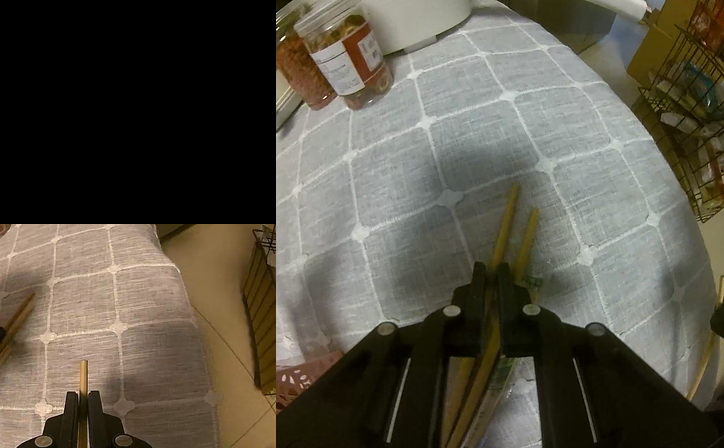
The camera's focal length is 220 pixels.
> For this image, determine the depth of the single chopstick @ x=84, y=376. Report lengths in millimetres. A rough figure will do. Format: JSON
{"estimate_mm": 130}
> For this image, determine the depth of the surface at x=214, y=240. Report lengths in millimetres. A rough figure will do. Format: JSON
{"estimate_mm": 638}
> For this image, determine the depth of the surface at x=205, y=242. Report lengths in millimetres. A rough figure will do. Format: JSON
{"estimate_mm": 635}
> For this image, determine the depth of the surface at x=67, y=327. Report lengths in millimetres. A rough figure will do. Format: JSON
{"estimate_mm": 205}
